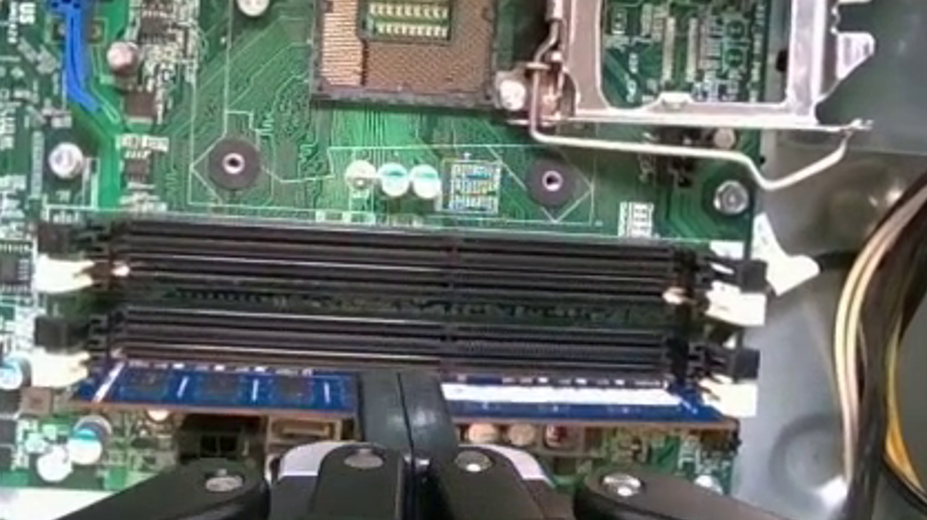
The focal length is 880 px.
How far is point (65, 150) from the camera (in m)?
0.20
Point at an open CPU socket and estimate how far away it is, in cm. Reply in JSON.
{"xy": [392, 12], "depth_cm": 20.3}
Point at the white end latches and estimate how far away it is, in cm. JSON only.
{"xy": [734, 396], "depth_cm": 19.3}
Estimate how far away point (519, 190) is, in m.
0.21
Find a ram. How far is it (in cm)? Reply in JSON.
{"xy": [579, 401], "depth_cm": 18.4}
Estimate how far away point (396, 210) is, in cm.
20.6
